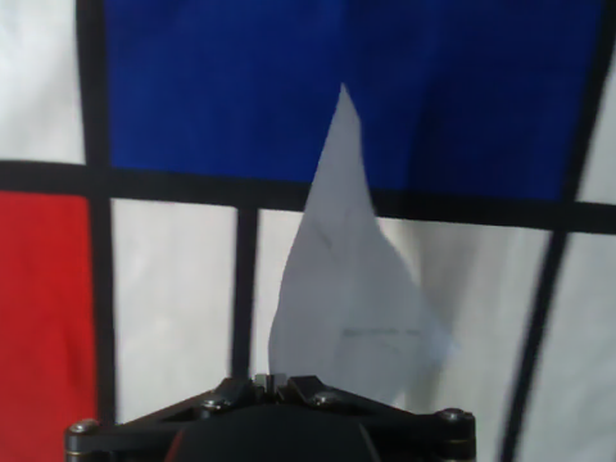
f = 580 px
**Question:** Does the point at (438,312) appear deeper in the image than the point at (91,198)? True or false?
**Answer:** True

**Question:** Estimate how far from the lens the point at (48,327) is. Use m.
**Answer:** 0.485 meters

**Question:** distance camera the point at (271,198)
Use m.
**Answer:** 0.466 meters

